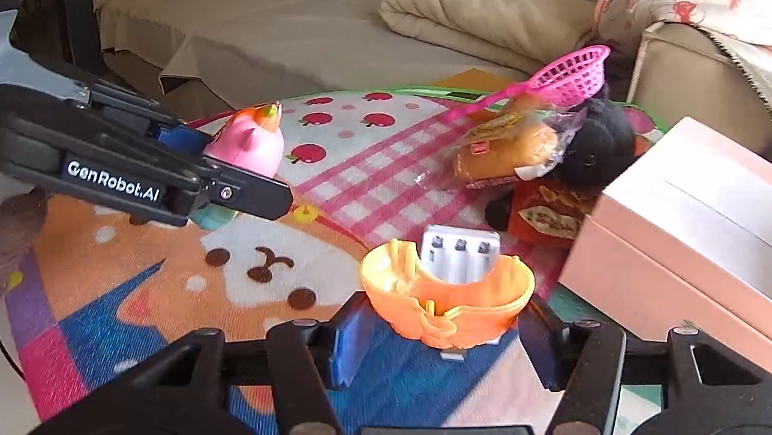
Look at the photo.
Is the white battery holder at pixel (x=462, y=255) narrow enough to fit between the fingers when they open to 1cm? Return a boolean. False
Which is it in the photo: is the black plush at pixel (x=603, y=137) up or down from the white battery holder at pixel (x=462, y=255)? up
To get to the red snack packet at pixel (x=552, y=215), what vertical direction in the photo does the orange toy bowl at pixel (x=447, y=294) need to move in? up
